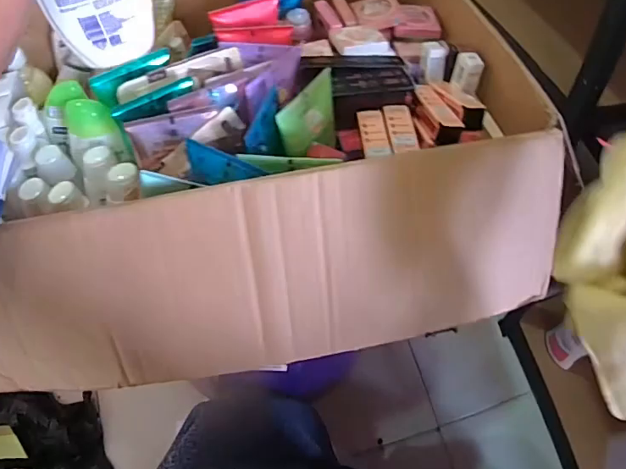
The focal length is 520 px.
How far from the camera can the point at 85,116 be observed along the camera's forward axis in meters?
0.430

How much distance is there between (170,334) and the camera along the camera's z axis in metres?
0.383

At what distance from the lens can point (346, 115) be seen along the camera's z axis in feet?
1.543

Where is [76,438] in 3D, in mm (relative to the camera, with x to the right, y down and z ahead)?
(-412, 370, 812)

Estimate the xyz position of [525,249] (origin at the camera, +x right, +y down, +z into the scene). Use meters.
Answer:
(0.186, 0.014, 0.427)

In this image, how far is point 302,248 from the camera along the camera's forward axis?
1.242ft

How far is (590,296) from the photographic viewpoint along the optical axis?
0.860ft

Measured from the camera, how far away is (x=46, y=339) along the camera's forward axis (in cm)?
36.4

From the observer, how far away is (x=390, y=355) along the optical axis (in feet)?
3.181

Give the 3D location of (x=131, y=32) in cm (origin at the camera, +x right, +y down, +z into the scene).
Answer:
(-11.3, -13.0, 30.0)

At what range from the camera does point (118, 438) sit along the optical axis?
0.830m

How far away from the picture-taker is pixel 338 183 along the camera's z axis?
36.6cm
